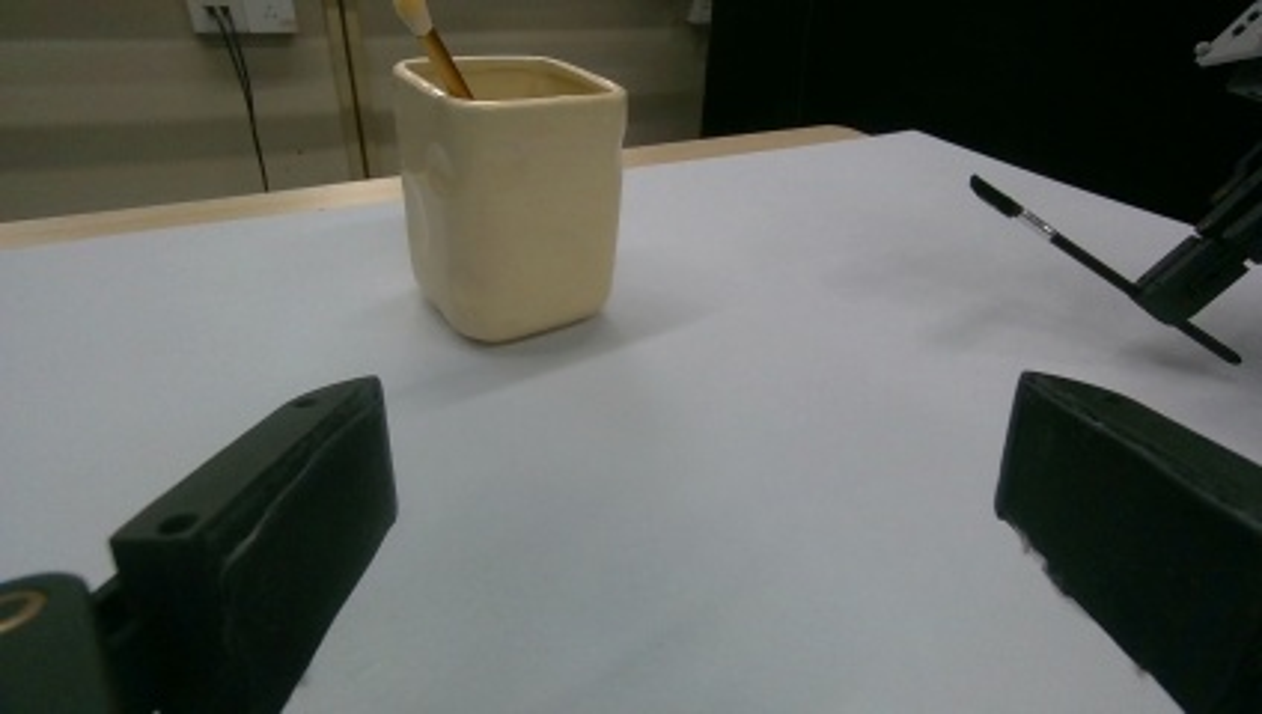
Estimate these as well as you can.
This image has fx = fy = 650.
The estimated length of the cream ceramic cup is 135 millimeters.
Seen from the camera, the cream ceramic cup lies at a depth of 256 millimeters.
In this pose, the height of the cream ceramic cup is 111 millimeters.
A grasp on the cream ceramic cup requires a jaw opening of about 97 millimeters.
